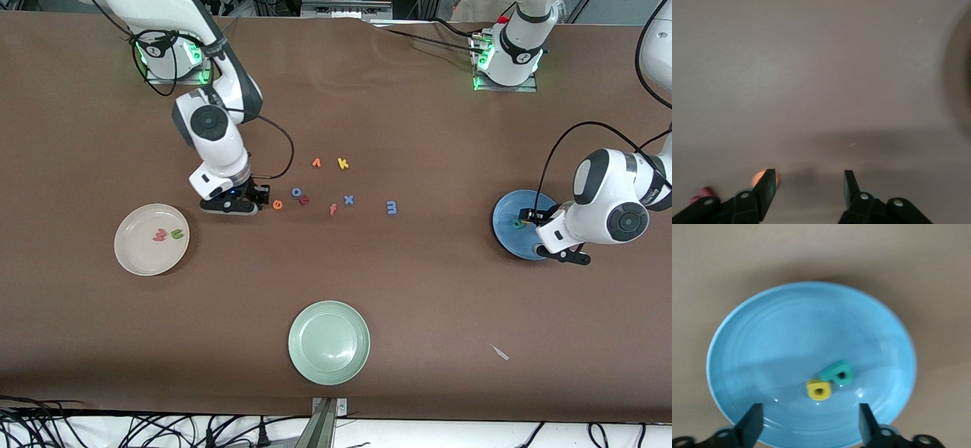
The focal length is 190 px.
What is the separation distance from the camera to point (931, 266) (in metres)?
0.162

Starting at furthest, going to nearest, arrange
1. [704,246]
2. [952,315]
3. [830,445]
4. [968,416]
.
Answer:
[968,416] → [830,445] → [952,315] → [704,246]

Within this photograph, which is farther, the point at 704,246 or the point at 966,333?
the point at 966,333

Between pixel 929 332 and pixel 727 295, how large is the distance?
19.6 cm

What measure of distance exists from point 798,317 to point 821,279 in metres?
0.040

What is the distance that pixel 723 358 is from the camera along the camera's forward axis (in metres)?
0.172

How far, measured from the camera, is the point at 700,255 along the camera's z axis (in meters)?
0.152

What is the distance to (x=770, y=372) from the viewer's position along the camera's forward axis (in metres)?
0.194

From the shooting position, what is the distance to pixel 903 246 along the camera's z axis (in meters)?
0.155

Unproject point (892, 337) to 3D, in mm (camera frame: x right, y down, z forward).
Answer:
(65, 1, 171)

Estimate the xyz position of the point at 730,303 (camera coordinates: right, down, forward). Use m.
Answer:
(-0.082, -0.029, 0.169)

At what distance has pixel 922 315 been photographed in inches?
7.11

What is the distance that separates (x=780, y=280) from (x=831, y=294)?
46mm

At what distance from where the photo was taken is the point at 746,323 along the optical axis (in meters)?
0.166

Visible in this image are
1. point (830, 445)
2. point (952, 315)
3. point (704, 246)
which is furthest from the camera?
point (830, 445)

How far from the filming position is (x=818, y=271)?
16.1 centimetres

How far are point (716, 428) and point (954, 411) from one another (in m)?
0.301

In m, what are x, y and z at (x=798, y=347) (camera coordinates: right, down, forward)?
(-0.023, 0.011, 0.185)

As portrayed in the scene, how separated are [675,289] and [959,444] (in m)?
0.387

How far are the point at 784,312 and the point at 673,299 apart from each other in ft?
0.323

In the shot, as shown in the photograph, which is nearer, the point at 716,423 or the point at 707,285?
the point at 707,285

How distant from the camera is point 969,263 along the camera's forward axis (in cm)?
16.2

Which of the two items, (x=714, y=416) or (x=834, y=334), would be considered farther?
(x=714, y=416)
